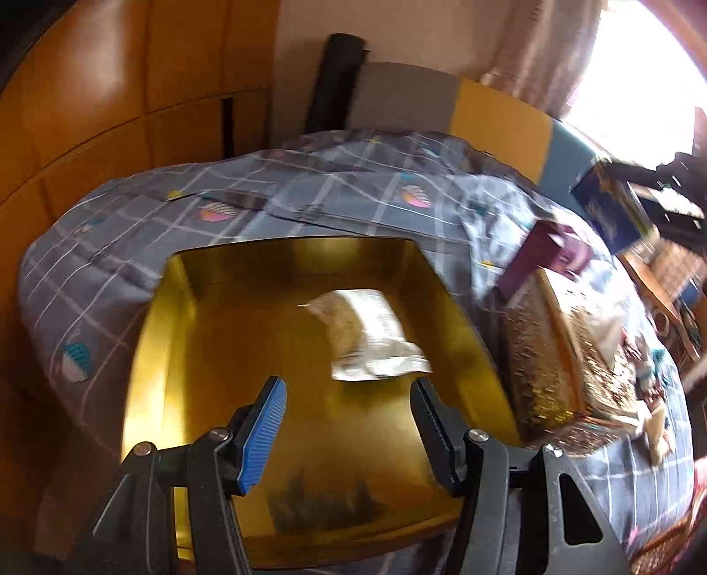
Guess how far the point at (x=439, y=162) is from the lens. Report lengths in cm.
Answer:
62.7 centimetres
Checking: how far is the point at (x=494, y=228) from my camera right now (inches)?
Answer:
19.0 inches
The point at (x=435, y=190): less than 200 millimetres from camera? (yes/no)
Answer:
no
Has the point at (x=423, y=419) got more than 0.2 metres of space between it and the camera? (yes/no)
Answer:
no
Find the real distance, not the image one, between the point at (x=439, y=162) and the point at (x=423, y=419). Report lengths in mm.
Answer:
721 millimetres
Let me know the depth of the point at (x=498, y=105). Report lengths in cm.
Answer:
66.2 centimetres
